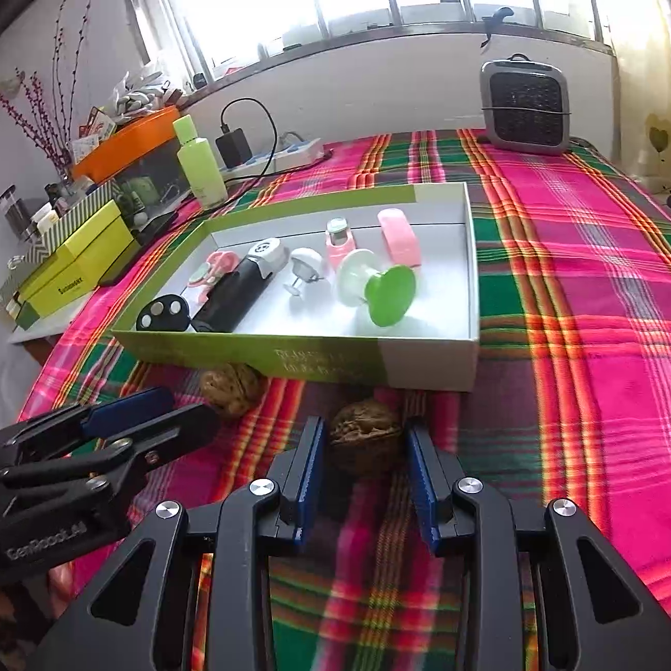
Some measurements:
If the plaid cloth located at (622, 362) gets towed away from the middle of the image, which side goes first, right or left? right
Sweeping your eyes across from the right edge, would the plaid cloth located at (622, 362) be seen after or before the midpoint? before
